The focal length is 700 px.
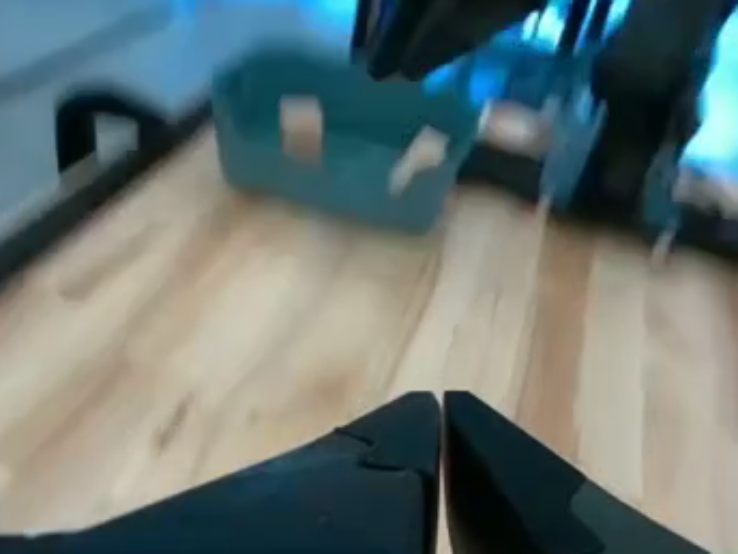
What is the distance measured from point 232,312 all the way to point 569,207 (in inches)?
12.72

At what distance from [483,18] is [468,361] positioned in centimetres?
20.8

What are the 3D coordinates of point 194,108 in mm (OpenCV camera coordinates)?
(-150, -144, 604)

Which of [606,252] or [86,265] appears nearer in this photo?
[86,265]

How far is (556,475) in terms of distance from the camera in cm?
7.5

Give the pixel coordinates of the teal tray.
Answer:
(243, 125)

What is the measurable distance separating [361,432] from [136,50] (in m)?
2.94

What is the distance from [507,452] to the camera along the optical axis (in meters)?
0.08

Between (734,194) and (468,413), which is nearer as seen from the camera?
(468,413)

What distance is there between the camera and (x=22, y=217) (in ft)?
1.51

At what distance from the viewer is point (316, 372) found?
1.379 feet

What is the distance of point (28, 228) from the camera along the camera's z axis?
458 mm

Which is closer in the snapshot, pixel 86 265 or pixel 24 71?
pixel 86 265

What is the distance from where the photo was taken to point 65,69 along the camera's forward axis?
8.195ft

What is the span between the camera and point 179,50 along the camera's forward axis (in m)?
2.80

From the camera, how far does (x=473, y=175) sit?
0.64 meters

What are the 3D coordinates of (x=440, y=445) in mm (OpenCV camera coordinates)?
(9, 21, 85)

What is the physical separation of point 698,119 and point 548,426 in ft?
1.01
